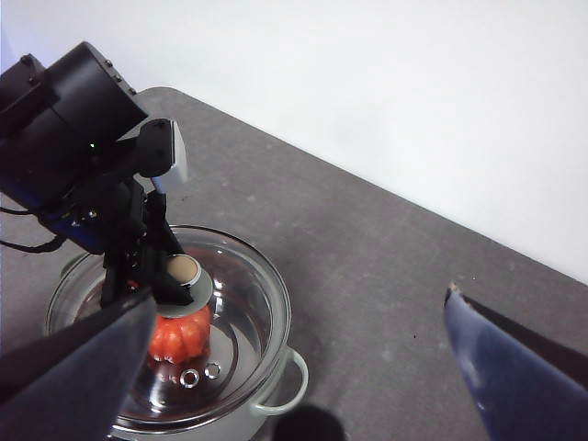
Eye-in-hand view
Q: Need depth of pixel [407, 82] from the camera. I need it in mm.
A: 703 mm
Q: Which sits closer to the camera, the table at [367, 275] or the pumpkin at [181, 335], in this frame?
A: the pumpkin
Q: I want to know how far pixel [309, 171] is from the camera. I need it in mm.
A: 858 mm
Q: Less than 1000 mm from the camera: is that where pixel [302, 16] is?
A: yes
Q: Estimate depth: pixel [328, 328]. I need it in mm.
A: 600 mm
